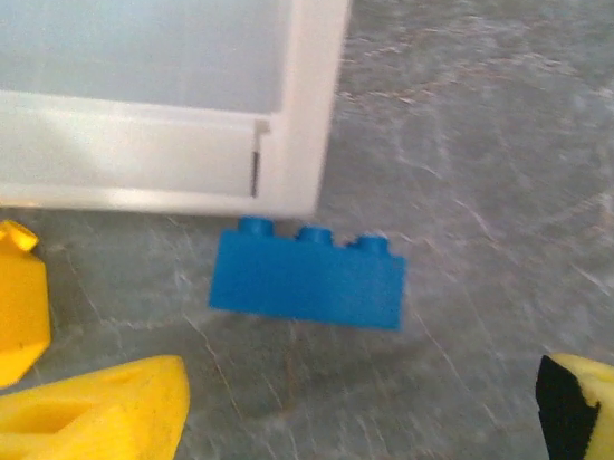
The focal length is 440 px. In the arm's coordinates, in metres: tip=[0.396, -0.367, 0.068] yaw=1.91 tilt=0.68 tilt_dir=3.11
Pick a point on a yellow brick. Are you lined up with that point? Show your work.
Yellow brick: pixel (20, 305)
Where the gripper would land, going straight down: (318, 353)
Offset right in the image ≈ -0.079 m
Offset up in the image ≈ 0.016 m
Image right, in the arm's axes = (cos(yaw), sin(yaw)) = (cos(1.91), sin(1.91)) = (-0.333, 0.943)
Image up, in the arm's axes = (-sin(yaw), cos(yaw)) = (-0.943, -0.333)
Move = offset right × image right + offset up × image up = -0.079 × (-0.333, 0.943) + 0.016 × (-0.943, -0.333) = (0.011, -0.080) m
Goal = tip + move = (0.396, -0.367) + (0.011, -0.080) = (0.407, -0.447) m
Distance to move = √(0.011² + (-0.080)²) = 0.081 m
Lined up (within 0.02 m)? 0.081 ≥ 0.02, so no
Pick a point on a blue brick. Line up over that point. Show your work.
Blue brick: pixel (309, 278)
Where the gripper would land, going straight down: (318, 353)
Offset right in the image ≈ -0.008 m
Offset up in the image ≈ 0.022 m
Image right, in the arm's axes = (cos(yaw), sin(yaw)) = (cos(1.91), sin(1.91)) = (-0.333, 0.943)
Image up, in the arm's axes = (-sin(yaw), cos(yaw)) = (-0.943, -0.333)
Move = offset right × image right + offset up × image up = -0.008 × (-0.333, 0.943) + 0.022 × (-0.943, -0.333) = (-0.018, -0.015) m
Goal = tip + move = (0.396, -0.367) + (-0.018, -0.015) = (0.378, -0.382) m
Distance to move = √((-0.018)² + (-0.015)²) = 0.023 m
Already lined up (within 0.02 m)? 0.023 ≥ 0.02, so no
